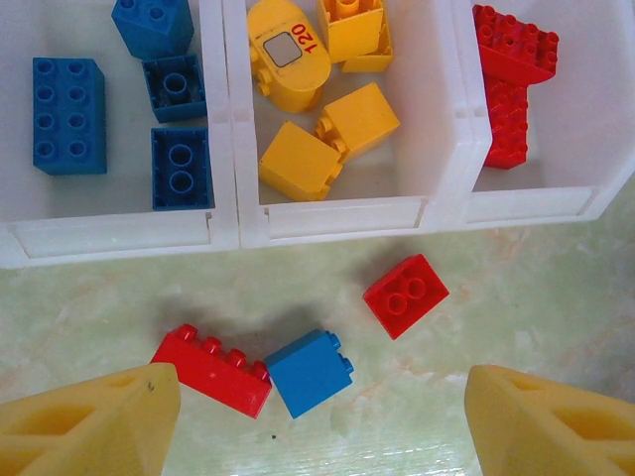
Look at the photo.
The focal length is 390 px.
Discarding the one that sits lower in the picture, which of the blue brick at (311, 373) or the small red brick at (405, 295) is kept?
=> the small red brick
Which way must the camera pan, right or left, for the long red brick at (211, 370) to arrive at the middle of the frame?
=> left
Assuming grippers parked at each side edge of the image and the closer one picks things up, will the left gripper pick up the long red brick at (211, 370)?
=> yes
